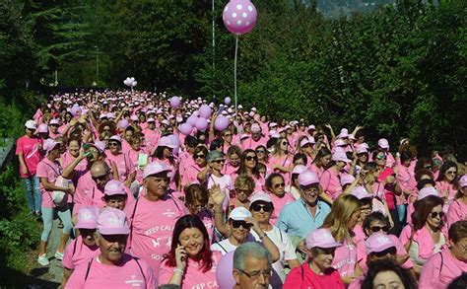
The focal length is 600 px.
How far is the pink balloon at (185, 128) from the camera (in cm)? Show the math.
Endpoints: (178, 128), (193, 128)
True size: about 33.9 cm
Size in pixels = 193 - 178 = 15 px
Distance from the camera = focal length * true size / size in pixels = 600 * 33.9 / 15 = 1356.0 cm
